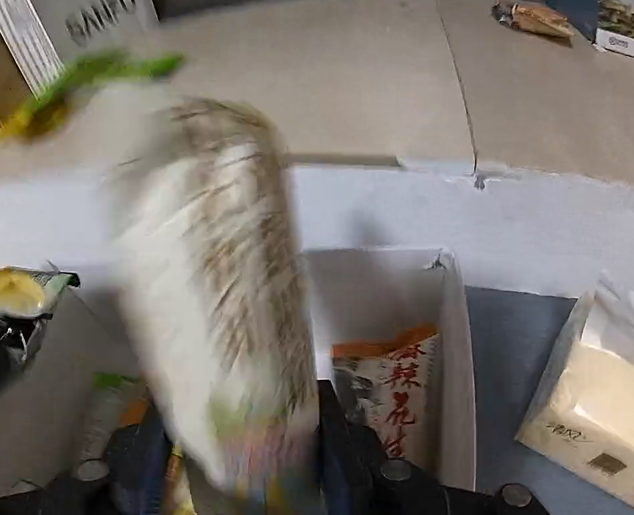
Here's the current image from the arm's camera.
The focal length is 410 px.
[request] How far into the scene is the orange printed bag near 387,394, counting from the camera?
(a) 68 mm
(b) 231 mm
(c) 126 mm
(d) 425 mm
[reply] b
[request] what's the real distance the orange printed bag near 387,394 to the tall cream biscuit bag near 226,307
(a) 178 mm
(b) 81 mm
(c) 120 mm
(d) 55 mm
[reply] a
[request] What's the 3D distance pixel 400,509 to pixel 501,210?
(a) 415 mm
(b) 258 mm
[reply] b
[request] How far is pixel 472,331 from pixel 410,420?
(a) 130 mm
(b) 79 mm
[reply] a
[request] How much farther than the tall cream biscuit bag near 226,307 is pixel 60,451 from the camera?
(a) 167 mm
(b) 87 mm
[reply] a
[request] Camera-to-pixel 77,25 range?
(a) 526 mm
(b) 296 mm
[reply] a
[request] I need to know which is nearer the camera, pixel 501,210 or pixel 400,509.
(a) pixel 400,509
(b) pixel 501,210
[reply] a
